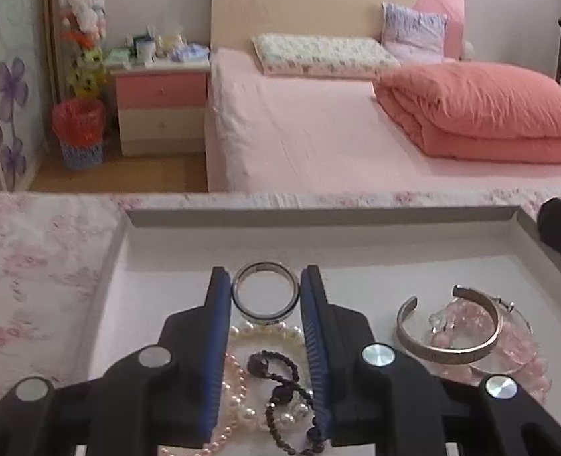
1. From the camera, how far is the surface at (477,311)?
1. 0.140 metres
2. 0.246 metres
2
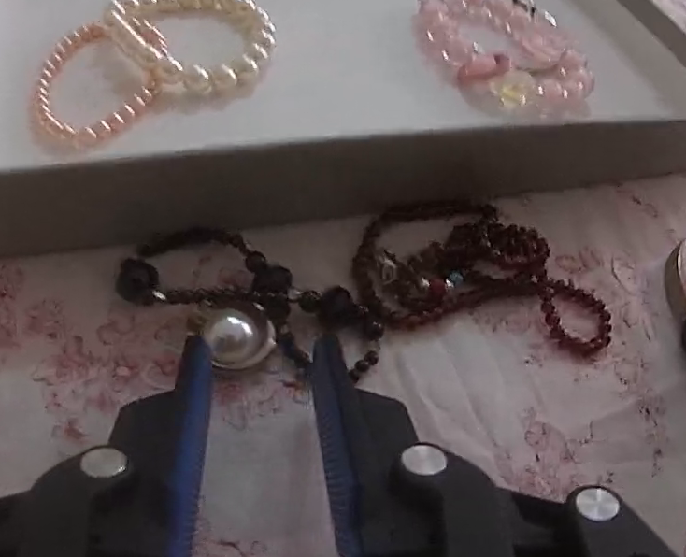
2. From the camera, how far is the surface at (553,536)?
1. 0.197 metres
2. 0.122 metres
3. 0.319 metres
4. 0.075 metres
4
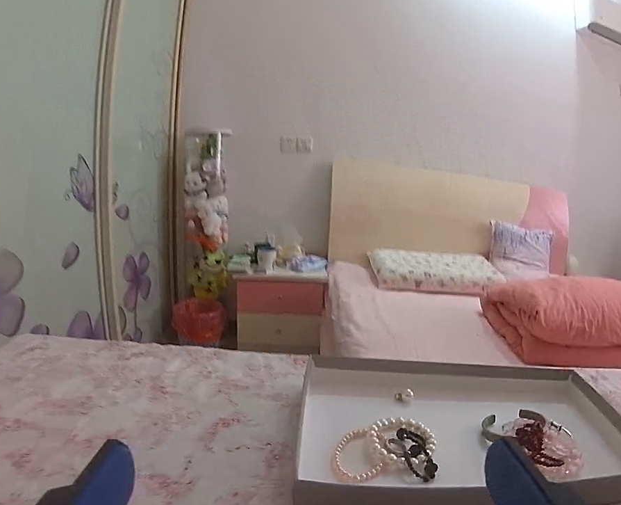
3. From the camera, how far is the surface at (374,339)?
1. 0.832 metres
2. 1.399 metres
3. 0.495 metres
2
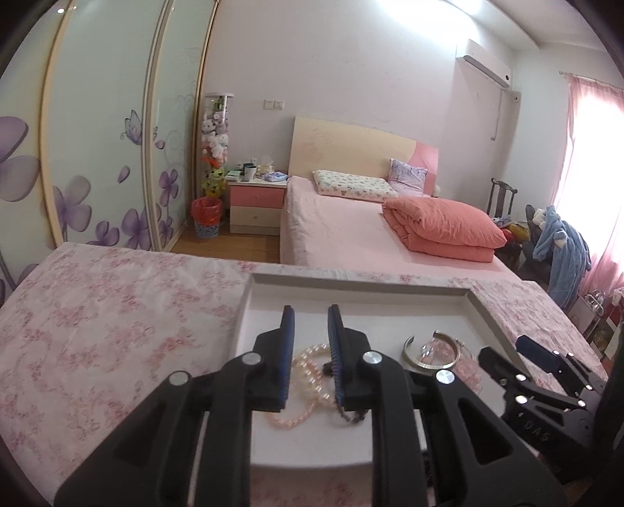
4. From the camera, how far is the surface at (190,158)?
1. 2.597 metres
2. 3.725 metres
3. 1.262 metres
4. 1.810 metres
4
